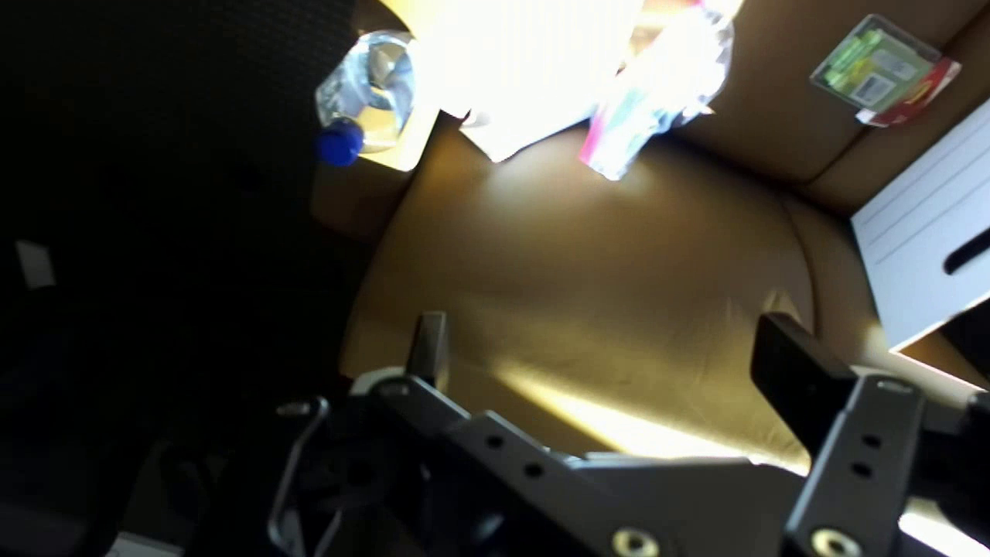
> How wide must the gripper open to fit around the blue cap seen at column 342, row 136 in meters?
0.034m.
